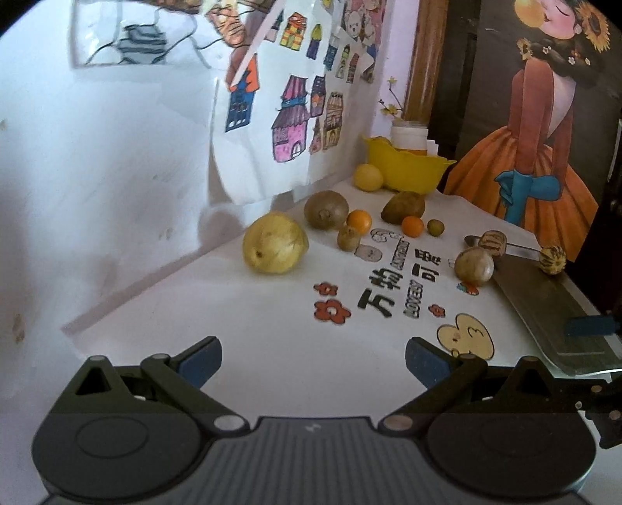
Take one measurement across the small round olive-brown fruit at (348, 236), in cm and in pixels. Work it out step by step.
Real span ~ 2.9 cm
Endpoints: (345, 251), (351, 227)
Span in the image = sqrt((351 - 345)**2 + (251 - 227)**2) = 25 px
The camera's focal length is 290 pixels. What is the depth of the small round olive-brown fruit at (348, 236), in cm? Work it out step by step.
Depth = focal length * real span / span in the image = 290 * 2.9 / 25 = 33.6 cm
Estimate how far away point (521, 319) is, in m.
0.263
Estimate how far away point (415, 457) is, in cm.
4.4
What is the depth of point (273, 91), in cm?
26.9
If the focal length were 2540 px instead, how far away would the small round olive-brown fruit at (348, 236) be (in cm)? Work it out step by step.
Depth = focal length * real span / span in the image = 2540 * 2.9 / 25 = 294.6 cm
